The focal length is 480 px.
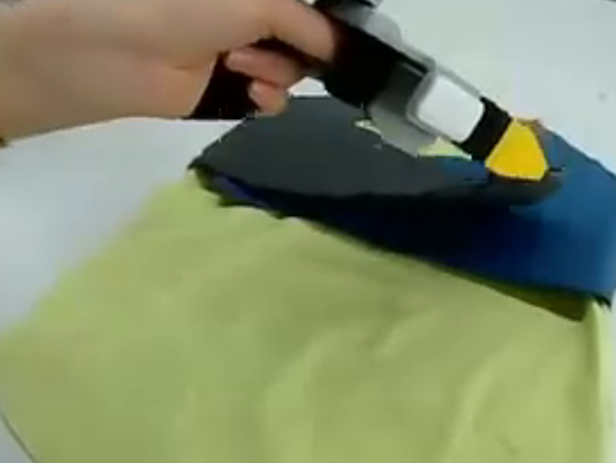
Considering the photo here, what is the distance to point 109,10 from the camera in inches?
5.71

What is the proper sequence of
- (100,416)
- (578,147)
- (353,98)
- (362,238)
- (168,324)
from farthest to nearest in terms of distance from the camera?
(578,147) → (362,238) → (168,324) → (100,416) → (353,98)

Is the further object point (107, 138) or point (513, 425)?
point (107, 138)

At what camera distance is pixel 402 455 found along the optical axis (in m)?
0.198

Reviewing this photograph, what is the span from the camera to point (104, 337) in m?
0.270

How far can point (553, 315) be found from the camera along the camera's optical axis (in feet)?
0.796

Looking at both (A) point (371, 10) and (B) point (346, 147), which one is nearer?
(A) point (371, 10)

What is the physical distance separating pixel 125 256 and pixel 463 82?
0.252 m

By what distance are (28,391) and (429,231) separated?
276mm

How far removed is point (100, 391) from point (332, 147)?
0.254 m

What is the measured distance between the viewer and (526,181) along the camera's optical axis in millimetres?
232

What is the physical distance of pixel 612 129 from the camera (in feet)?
1.279

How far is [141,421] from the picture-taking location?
226 mm

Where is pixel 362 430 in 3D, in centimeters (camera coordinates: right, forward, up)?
(2.6, 21.0, -9.4)

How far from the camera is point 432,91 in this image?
0.171 meters

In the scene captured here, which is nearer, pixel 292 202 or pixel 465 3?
pixel 292 202

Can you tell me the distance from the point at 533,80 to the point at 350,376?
0.415 m

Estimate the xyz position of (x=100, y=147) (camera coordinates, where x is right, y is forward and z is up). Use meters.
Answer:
(-0.219, 0.467, 0.092)

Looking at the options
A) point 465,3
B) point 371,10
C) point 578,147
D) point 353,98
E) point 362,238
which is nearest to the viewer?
point 371,10

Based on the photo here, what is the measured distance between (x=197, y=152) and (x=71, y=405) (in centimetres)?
25.5

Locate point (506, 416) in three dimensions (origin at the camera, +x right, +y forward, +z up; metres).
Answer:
(0.096, 0.203, -0.088)

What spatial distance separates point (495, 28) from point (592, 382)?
57.0 centimetres

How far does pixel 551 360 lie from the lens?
22.2cm
